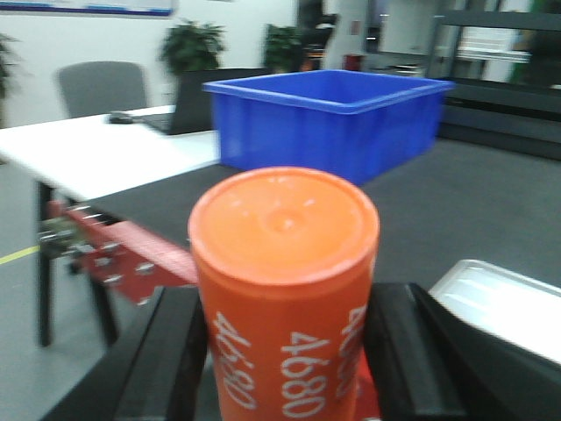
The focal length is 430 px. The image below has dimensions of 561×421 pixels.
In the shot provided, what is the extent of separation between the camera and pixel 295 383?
99 millimetres

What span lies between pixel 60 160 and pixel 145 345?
108.1 centimetres

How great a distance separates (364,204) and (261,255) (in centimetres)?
2.9

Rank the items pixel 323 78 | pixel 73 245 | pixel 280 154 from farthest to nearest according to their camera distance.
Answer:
pixel 323 78 → pixel 280 154 → pixel 73 245

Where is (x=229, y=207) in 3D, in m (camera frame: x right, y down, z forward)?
(-0.012, 0.003, 0.100)

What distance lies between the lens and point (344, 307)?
9.2cm

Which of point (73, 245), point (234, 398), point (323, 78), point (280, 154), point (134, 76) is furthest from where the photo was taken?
point (134, 76)

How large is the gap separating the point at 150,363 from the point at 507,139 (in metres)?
1.12

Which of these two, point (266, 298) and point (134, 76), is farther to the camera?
point (134, 76)

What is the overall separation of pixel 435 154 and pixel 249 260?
1039 mm

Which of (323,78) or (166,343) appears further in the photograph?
(323,78)

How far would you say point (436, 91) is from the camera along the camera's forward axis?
94.8cm

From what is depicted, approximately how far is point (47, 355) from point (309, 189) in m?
1.73

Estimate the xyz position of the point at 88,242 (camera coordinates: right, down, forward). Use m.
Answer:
(-0.289, 0.069, 0.659)

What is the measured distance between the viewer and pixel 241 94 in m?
0.83

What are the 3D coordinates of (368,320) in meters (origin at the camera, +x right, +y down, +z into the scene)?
(0.021, 0.030, 0.105)

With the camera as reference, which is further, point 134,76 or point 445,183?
point 134,76

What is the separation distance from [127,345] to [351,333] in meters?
0.05

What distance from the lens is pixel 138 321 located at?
0.10m

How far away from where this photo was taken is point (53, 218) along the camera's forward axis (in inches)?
27.97

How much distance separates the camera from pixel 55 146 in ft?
3.80

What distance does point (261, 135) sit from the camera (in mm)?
856

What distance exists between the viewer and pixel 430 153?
106.3 cm
